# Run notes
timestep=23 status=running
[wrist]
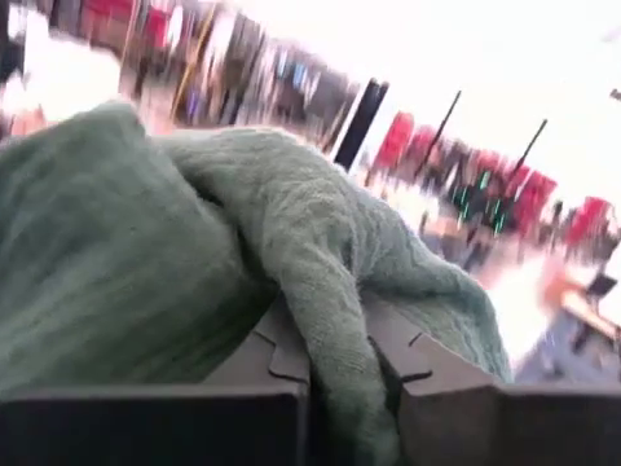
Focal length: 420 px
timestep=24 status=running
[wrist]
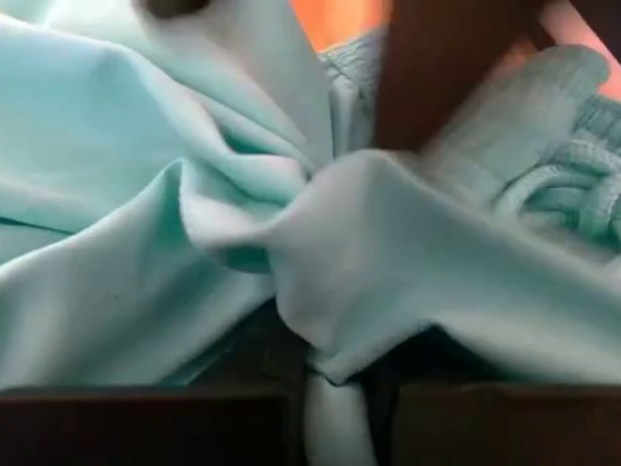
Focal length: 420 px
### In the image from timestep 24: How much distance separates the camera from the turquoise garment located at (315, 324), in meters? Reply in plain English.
Roughly 0.076 m from the viewpoint.

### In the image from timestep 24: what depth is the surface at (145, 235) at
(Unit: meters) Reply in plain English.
I'd estimate 0.087 m.

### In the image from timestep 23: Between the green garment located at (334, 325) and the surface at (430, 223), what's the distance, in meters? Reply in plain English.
Looks like 3.611 m.

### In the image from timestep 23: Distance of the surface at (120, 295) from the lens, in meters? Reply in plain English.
The depth is 0.073 m.

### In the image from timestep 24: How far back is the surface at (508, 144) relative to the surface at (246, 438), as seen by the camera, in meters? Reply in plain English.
0.075 m.

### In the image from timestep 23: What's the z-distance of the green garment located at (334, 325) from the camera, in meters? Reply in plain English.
The green garment located at (334, 325) sits about 0.070 m away.

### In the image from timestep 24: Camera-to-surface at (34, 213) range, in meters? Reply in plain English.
Its depth is about 0.097 m.

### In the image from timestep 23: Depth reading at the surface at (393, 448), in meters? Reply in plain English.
0.062 m, roughly.

